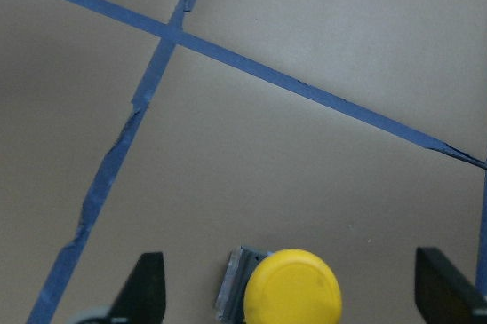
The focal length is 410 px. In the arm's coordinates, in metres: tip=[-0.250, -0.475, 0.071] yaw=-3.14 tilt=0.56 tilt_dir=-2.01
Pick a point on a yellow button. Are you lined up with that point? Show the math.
Yellow button: at (292, 288)
Spot straight below the gripper: (286, 259)
Offset right in the image ≈ 0.002 m
Offset up in the image ≈ -0.011 m
Image right, in the arm's axes = (cos(yaw), sin(yaw)) = (cos(-3.14), sin(-3.14)) = (-1.000, -0.002)
Image up, in the arm's axes = (-sin(yaw), cos(yaw)) = (0.002, -1.000)
Move = offset right · image right + offset up · image up = 0.002 · (-1.000, -0.002) + (-0.011) · (0.002, -1.000) = (-0.002, 0.011) m
Target = tip + move = (-0.250, -0.475) + (-0.002, 0.011) = (-0.252, -0.464) m
Length of the move = √((-0.002)² + 0.011²) = 0.011 m
Lined up (within 0.02 m)? 0.011 < 0.02, so yes
